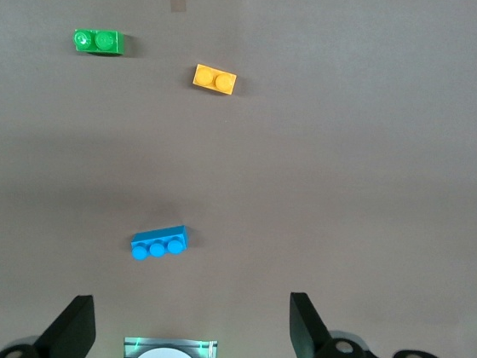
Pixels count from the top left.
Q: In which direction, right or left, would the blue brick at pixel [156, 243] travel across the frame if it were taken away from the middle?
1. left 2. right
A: 1
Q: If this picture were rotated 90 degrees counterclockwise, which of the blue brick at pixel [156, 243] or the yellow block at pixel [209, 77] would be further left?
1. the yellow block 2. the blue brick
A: 1
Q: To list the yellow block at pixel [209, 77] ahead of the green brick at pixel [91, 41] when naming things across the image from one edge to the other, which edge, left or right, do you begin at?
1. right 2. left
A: 1
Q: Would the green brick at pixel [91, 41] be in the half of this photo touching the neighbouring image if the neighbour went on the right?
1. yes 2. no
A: 2
